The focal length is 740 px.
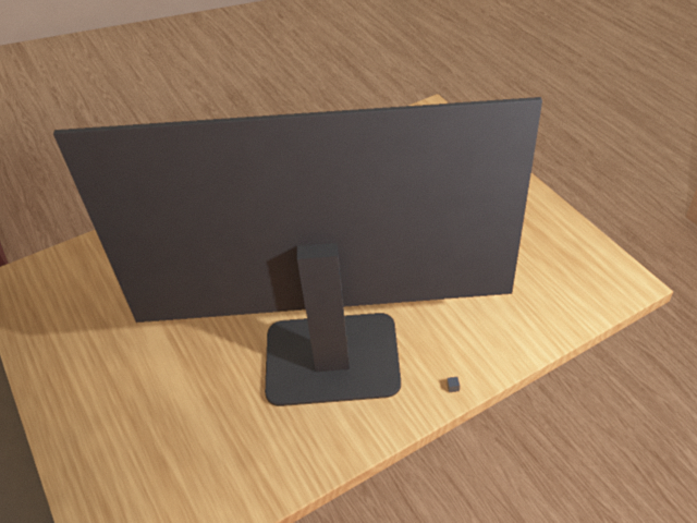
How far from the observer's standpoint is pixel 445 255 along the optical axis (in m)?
1.06

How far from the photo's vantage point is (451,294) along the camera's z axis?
3.688ft

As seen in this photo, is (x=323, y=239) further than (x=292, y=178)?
Yes

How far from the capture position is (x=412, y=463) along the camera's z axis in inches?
82.46

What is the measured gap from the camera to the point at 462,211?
39.27 inches

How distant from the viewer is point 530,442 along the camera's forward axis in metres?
2.11

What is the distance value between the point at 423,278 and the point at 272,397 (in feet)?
1.02

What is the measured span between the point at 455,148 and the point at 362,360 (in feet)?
1.45

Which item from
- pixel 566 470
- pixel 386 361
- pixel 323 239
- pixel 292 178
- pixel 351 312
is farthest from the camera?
pixel 566 470

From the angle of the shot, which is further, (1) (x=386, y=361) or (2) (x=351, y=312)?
(2) (x=351, y=312)

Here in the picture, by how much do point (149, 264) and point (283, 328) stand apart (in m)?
0.30

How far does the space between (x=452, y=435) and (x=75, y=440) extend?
1.24m

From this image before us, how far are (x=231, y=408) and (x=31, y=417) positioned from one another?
318 mm

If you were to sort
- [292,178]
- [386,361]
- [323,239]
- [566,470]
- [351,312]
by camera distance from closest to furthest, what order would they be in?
[292,178]
[323,239]
[386,361]
[351,312]
[566,470]

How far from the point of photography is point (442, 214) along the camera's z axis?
99.9cm

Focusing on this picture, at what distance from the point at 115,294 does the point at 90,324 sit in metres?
0.07

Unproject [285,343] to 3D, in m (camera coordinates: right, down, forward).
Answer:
(-0.105, 0.139, 1.254)

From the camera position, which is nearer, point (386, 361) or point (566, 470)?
point (386, 361)

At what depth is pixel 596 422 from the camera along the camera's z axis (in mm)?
2143

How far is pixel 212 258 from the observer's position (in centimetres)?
104.3

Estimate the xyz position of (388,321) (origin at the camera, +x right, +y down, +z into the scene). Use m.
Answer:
(0.069, 0.104, 1.271)

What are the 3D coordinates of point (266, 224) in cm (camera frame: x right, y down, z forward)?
(-11.0, -4.9, 100.0)

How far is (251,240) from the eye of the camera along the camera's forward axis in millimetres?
1020
